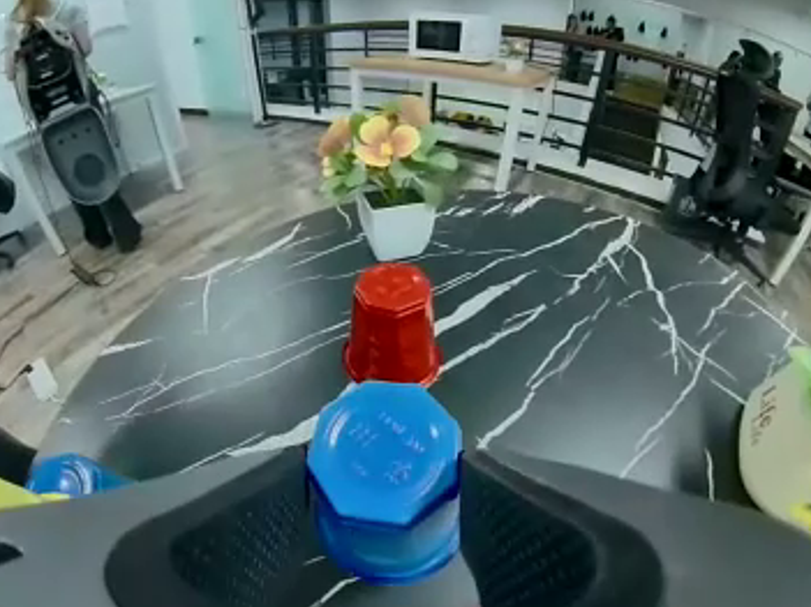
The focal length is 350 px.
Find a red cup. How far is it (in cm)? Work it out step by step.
Location: (393, 326)
Endpoints: (352, 325), (433, 325)
Apparent size = 433 - 352 = 81 px
Real size ≈ 5.3 cm
Distance = focal length · real size / apparent size = 350 · 5.3 / 81 = 22.9 cm
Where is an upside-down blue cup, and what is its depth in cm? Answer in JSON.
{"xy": [384, 478], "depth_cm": 10.4}
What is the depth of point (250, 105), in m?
3.511
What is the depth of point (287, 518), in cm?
9.5
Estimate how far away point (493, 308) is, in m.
0.319
